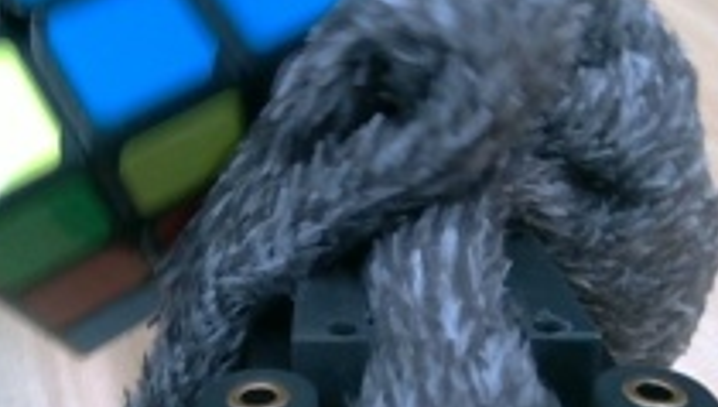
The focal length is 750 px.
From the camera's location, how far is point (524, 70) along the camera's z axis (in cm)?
8.3

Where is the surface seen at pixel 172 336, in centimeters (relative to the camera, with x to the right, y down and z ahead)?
(-2.3, 1.6, 9.0)

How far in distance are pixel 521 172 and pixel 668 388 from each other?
0.102 feet

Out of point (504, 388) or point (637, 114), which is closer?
point (504, 388)

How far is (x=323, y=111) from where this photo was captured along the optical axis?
8.4cm

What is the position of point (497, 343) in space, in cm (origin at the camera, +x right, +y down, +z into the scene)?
(1.4, 1.4, 7.4)

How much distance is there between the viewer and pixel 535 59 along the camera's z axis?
8.4 cm

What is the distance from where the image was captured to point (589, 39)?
9.1 centimetres

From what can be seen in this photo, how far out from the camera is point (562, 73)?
0.088 metres

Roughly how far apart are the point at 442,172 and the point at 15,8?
52 millimetres

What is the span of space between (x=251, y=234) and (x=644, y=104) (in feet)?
0.168

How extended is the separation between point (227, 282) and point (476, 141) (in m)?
0.033

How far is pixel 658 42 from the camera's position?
0.096 meters

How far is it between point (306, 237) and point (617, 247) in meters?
0.043

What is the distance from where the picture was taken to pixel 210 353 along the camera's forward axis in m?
0.088

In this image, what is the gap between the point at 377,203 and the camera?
3.34 inches

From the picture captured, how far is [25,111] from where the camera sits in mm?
80

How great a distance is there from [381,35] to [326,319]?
31 millimetres

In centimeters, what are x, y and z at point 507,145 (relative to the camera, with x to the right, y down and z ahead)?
(1.7, -0.7, 8.7)
